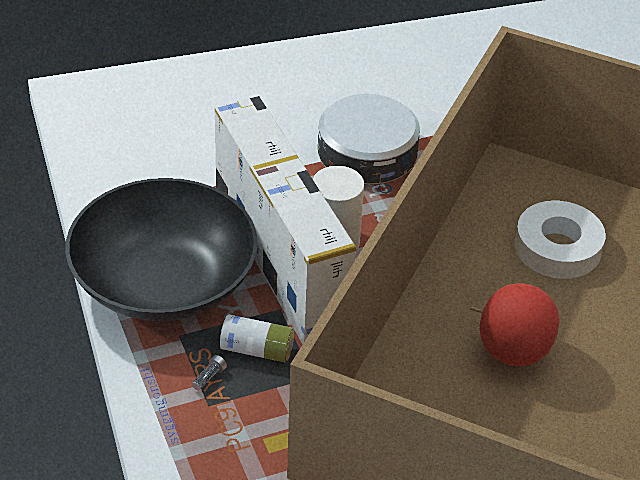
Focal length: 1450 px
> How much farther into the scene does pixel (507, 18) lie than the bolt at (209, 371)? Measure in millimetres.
338
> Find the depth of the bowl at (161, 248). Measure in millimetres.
1142
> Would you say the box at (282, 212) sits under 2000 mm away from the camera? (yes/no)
yes
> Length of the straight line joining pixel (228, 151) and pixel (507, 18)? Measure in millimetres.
385
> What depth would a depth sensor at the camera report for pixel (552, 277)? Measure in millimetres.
1135
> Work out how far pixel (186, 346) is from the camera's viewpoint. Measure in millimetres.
1076
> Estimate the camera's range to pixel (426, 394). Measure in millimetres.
1047
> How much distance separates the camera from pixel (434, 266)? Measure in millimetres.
1140
